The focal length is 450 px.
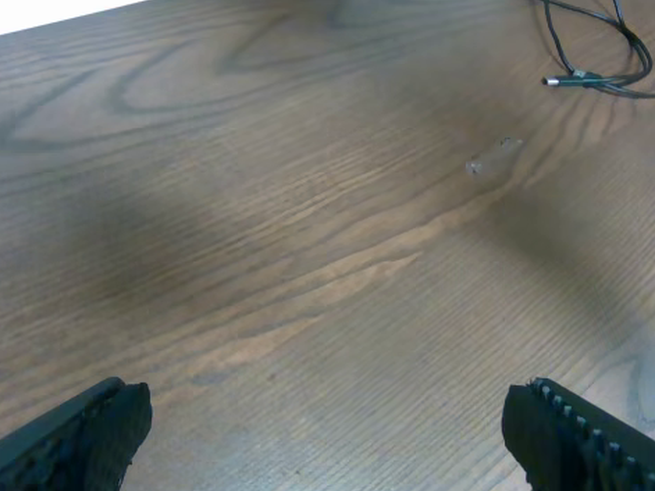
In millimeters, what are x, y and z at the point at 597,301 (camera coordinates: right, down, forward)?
(246, 51, 407)

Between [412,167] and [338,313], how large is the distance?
16.3 centimetres

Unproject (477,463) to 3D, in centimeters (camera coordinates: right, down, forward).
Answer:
(10.9, 15.8, 32.5)

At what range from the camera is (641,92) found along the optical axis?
0.552 meters

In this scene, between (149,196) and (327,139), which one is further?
(327,139)

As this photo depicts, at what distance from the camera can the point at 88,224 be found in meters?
0.335

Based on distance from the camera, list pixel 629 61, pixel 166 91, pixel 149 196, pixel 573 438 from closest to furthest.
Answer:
1. pixel 573 438
2. pixel 149 196
3. pixel 166 91
4. pixel 629 61

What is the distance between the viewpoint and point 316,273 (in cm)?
35.9

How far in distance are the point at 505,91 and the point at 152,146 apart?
1.232 feet

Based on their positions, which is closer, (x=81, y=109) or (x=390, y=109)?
(x=81, y=109)

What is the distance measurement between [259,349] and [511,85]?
0.402 m

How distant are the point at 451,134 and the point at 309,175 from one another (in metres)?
0.160

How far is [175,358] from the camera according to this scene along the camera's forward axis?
31.0 cm

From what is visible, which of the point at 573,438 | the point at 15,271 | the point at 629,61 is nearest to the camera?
the point at 573,438

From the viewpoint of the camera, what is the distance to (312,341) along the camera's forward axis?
0.335 m

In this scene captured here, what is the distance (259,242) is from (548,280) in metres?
0.260

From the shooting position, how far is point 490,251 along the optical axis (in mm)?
404

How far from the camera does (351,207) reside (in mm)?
391

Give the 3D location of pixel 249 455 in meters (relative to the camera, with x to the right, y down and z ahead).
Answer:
(-0.051, 0.138, 0.295)

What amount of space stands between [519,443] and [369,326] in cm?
25.8

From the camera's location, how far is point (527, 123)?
0.485 metres

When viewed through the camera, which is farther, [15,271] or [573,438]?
[15,271]

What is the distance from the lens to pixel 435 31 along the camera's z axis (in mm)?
514
